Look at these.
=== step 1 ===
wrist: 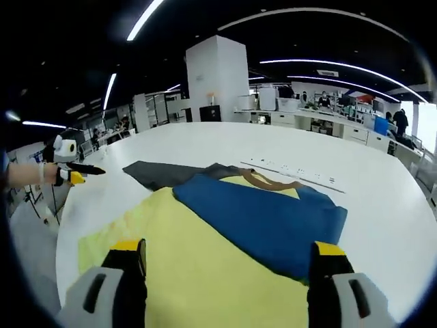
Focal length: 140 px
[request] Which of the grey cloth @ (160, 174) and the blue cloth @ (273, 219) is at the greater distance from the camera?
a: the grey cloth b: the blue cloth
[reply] a
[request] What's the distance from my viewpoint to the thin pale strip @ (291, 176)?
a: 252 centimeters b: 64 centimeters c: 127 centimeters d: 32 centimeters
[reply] d
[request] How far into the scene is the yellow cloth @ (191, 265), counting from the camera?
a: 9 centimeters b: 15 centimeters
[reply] b
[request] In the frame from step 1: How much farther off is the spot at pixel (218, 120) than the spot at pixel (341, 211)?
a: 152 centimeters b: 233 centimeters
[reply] b
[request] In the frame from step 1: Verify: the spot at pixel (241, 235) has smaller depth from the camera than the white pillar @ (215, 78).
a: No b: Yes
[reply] b
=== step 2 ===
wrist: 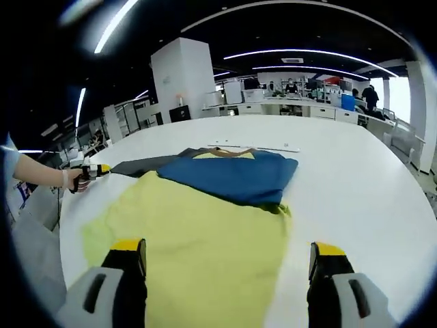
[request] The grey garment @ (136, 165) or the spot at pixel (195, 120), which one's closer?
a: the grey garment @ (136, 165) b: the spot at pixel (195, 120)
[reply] a
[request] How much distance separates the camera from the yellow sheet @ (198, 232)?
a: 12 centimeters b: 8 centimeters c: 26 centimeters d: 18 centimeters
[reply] d
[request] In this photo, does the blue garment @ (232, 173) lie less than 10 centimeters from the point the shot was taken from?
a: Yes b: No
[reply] b
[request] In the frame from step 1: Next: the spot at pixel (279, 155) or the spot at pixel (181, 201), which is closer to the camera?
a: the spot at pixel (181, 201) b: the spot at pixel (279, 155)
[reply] a
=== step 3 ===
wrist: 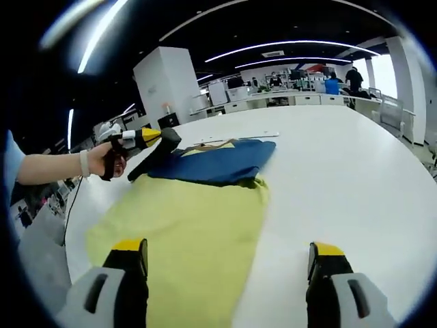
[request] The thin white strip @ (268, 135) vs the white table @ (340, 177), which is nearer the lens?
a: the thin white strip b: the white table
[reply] b
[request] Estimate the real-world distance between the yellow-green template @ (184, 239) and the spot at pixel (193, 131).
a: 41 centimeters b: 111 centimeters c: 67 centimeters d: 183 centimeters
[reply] c
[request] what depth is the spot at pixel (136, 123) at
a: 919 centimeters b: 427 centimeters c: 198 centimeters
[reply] b
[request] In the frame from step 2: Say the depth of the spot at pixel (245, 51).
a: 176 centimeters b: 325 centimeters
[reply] b
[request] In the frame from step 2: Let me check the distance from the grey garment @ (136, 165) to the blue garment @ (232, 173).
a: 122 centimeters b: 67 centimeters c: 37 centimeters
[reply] c
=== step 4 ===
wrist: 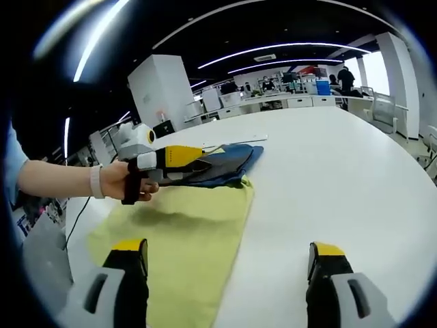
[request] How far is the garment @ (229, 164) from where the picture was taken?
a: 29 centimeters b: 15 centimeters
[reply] a
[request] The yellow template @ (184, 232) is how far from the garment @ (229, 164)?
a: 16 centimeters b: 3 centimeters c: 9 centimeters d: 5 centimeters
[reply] a
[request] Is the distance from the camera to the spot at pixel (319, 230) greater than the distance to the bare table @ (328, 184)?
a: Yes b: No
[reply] b
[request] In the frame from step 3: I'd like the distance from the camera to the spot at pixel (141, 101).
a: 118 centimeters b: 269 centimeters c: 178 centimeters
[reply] b
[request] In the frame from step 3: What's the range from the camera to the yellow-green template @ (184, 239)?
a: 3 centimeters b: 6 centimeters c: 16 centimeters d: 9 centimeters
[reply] c
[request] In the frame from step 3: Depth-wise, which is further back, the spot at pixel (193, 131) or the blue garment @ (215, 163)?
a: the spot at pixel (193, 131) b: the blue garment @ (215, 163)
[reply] a
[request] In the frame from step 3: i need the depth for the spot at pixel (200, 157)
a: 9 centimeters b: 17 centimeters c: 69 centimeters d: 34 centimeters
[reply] d
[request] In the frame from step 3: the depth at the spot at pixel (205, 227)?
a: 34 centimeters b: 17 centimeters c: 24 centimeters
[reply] b
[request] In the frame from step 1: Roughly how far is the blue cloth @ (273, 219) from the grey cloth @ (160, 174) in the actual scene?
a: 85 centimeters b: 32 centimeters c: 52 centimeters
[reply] b
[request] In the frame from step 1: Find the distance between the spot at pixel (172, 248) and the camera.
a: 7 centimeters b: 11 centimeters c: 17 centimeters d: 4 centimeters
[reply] c
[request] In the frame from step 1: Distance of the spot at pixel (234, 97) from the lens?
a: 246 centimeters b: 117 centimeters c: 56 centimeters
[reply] a
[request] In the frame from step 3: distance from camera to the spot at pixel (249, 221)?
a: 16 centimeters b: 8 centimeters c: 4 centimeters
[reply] a
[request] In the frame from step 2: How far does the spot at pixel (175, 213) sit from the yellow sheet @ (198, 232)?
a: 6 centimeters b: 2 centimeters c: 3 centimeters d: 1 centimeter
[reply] a
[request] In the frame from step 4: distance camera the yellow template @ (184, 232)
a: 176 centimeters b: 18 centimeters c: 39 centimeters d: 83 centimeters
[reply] b
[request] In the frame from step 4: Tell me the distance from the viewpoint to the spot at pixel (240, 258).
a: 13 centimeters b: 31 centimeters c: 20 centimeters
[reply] a
